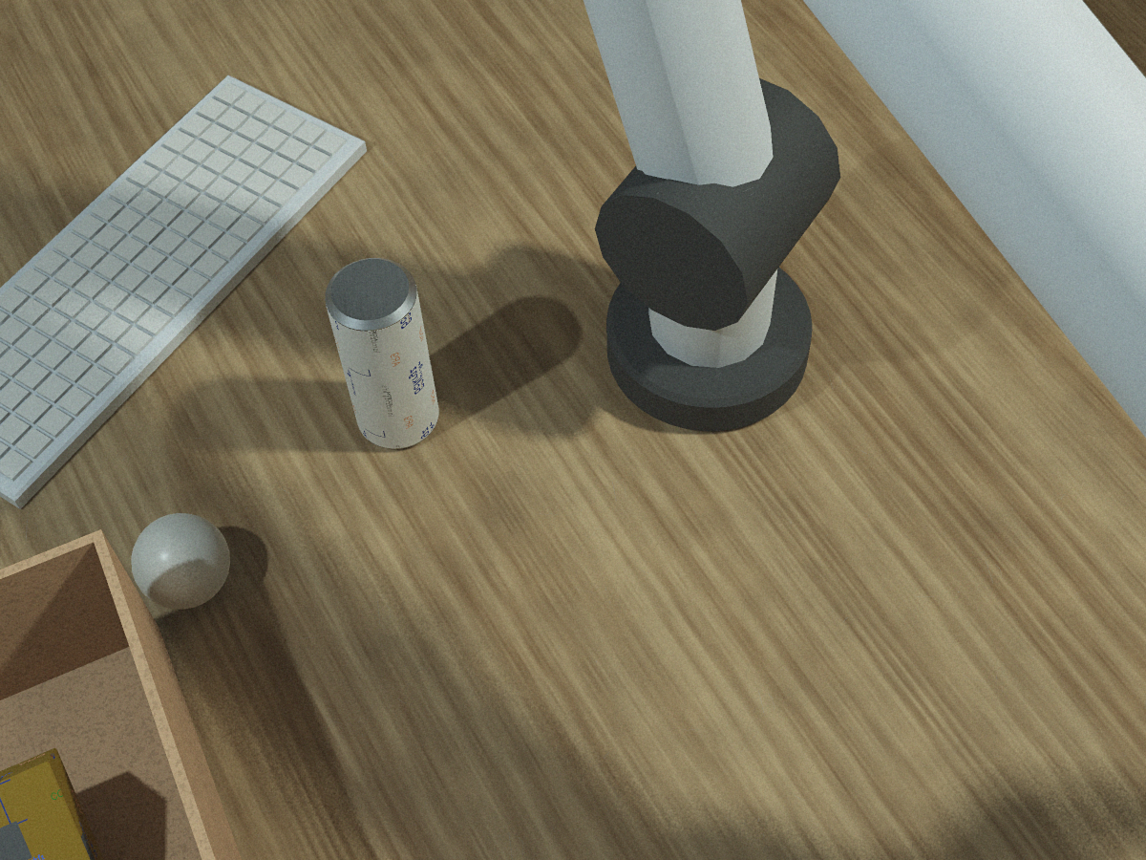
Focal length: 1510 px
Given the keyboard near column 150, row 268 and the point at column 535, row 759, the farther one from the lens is the keyboard near column 150, row 268.
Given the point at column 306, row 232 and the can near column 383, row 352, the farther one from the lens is the point at column 306, row 232.
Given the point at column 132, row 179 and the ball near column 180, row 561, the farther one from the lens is the point at column 132, row 179.
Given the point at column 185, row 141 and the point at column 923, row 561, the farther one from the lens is the point at column 185, row 141.
